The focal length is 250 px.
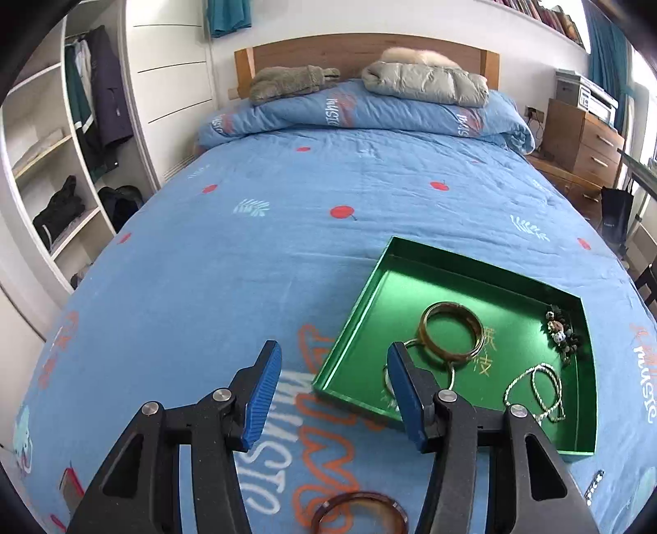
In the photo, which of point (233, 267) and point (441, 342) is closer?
point (441, 342)

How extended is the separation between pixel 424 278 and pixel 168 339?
33.6 cm

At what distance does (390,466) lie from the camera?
0.164m

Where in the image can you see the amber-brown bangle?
(451, 332)

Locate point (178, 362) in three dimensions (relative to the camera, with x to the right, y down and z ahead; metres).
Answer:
(-0.180, 0.096, 0.241)

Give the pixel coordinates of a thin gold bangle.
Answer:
(449, 376)

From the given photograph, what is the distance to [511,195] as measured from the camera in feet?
1.626

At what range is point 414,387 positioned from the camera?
81 mm

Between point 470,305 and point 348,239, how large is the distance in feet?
0.645

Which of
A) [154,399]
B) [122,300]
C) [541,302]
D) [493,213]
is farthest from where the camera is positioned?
[493,213]

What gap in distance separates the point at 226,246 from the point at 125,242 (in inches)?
13.56

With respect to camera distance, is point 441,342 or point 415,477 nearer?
point 415,477

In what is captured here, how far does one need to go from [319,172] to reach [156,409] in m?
0.593

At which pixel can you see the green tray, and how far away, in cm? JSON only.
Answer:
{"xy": [352, 323], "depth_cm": 24.5}

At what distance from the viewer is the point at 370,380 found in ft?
0.722

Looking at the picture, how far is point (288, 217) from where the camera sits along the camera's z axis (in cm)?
42.7

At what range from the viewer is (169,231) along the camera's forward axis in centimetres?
44.7

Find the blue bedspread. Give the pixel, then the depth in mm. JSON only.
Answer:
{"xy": [253, 245], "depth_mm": 376}

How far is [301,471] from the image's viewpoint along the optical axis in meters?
0.165

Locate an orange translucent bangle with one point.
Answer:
(358, 512)

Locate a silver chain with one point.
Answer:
(537, 390)

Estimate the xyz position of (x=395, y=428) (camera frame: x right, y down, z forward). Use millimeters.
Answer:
(51, 126, 184)

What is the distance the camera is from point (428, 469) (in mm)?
156
